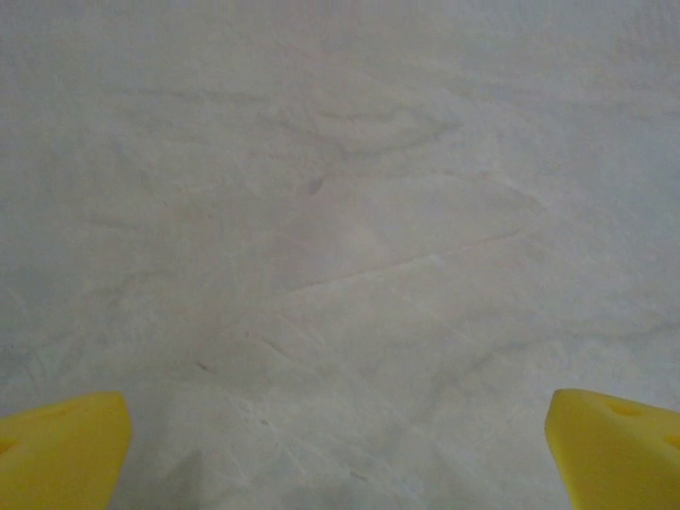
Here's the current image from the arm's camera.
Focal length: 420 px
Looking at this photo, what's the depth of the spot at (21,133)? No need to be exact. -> 189 mm
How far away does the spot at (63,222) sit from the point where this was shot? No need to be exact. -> 164 mm
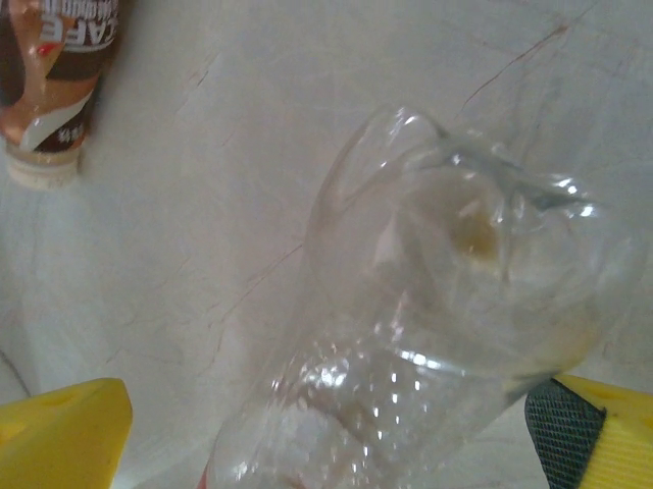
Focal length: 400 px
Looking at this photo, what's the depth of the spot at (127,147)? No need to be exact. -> 201 mm
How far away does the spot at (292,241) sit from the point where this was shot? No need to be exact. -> 153 mm
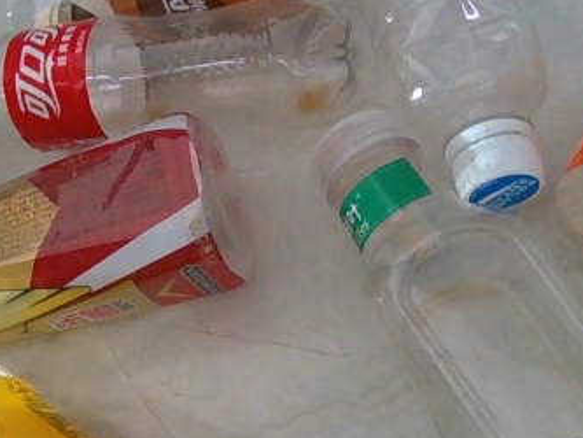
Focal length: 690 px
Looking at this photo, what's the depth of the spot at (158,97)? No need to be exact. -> 312 mm
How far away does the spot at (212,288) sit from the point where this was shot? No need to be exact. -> 278 mm
